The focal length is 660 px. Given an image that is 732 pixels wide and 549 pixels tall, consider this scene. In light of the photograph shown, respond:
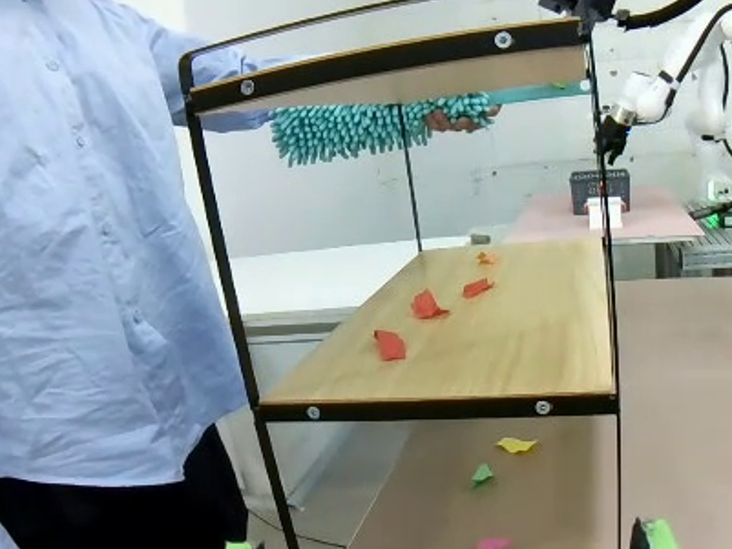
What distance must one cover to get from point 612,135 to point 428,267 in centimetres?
158.8

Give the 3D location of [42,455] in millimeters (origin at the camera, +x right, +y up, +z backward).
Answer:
(-305, -161, -553)

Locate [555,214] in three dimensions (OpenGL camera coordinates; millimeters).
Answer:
(668, 222, -2278)

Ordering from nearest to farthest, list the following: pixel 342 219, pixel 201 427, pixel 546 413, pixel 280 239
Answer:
pixel 546 413 < pixel 201 427 < pixel 280 239 < pixel 342 219

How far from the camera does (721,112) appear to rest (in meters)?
2.326

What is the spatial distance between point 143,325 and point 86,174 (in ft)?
0.536

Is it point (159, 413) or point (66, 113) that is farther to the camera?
point (159, 413)

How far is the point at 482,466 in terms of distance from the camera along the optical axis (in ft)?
1.858

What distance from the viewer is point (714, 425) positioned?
549 mm

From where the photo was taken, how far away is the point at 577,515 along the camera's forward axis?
466 millimetres

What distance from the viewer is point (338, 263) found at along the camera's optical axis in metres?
1.578

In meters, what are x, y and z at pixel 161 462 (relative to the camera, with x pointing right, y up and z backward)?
(-0.208, -0.185, -0.625)

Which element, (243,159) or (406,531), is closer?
(406,531)

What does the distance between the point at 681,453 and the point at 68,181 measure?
61.3cm

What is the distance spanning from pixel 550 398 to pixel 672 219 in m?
1.837

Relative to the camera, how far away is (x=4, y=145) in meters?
0.531

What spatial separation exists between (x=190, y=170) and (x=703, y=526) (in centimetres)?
189.3

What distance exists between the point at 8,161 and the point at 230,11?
1820mm

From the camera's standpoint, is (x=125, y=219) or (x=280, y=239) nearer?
(x=125, y=219)

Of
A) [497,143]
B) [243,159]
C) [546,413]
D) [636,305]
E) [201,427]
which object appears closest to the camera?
[546,413]

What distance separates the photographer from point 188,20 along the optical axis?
191.4 cm

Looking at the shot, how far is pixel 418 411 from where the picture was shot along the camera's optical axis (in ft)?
1.129

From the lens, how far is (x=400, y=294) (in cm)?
55.2
